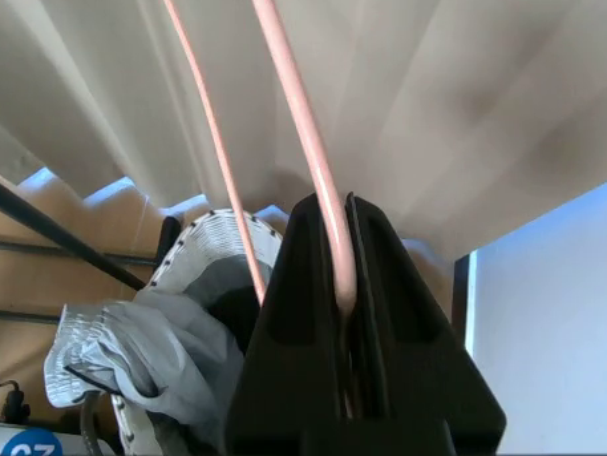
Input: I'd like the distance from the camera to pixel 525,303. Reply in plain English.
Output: 76.2 centimeters or so.
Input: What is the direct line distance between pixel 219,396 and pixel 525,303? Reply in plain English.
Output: I'd say 56.8 centimeters.
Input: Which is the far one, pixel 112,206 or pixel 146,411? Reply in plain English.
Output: Pixel 112,206 is the more distant one.
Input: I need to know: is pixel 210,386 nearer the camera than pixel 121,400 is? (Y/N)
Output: N.
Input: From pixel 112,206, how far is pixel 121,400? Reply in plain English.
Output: Approximately 60.6 centimeters.
